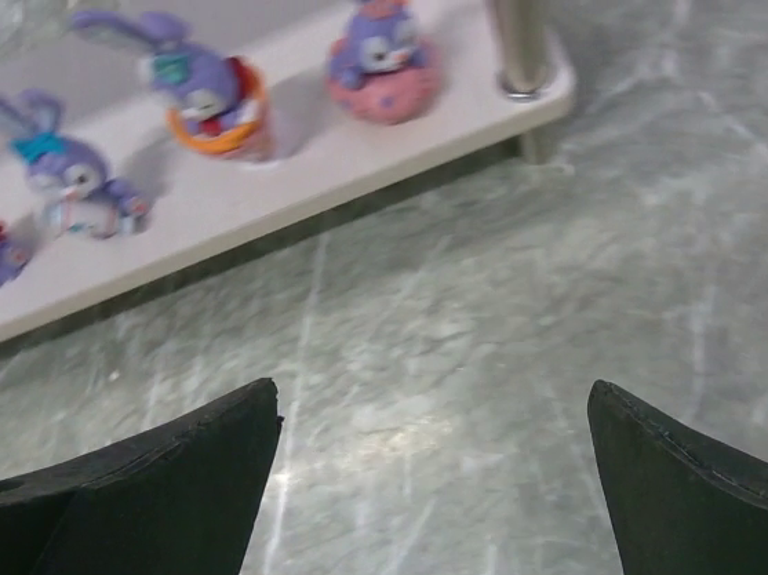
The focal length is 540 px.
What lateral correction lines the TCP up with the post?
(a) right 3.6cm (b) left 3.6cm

a

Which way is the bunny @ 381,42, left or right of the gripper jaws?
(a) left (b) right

a

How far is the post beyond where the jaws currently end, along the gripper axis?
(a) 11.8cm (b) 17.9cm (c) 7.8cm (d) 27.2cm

b

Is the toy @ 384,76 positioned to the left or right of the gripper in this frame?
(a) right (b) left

b

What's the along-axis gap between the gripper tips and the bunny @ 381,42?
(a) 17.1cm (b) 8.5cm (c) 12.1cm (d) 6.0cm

a

